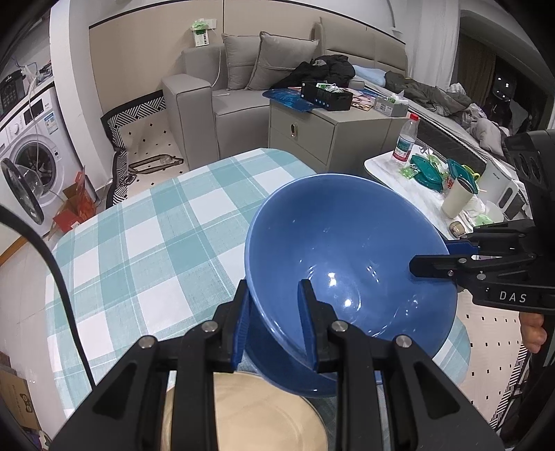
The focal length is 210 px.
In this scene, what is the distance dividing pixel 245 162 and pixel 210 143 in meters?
0.698

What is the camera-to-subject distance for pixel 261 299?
0.366 feet

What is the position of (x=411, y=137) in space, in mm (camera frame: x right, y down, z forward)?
(488, -335, 603)

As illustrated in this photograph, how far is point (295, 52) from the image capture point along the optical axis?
1.049 meters

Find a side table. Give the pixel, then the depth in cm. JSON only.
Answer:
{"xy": [382, 166], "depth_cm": 69.2}

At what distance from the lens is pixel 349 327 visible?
77 millimetres

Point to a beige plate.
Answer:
(264,415)

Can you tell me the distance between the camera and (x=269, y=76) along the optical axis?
115.0 centimetres

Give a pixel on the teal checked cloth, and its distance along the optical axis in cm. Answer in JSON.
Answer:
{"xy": [155, 235], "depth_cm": 34.9}

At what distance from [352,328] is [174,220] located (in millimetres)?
376

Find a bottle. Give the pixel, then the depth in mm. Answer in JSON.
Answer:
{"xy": [404, 138], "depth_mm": 614}

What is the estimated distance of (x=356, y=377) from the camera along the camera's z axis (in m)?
0.050

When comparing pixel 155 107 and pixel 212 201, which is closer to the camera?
pixel 212 201

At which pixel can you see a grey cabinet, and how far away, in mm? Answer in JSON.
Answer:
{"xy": [312, 132], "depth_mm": 729}

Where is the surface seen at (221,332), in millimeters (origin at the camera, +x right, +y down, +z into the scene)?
(-22, 42, 78)

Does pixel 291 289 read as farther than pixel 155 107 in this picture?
No

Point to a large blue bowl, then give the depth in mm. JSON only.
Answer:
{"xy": [347, 256], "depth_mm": 200}

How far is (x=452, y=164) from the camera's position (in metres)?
0.625

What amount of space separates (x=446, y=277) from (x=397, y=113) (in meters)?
0.925

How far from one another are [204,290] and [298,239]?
184 mm

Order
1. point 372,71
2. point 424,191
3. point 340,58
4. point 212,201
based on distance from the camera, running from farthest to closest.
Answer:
point 372,71 > point 340,58 > point 424,191 > point 212,201

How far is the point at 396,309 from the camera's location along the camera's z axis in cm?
16.4

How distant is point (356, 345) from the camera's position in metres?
0.066
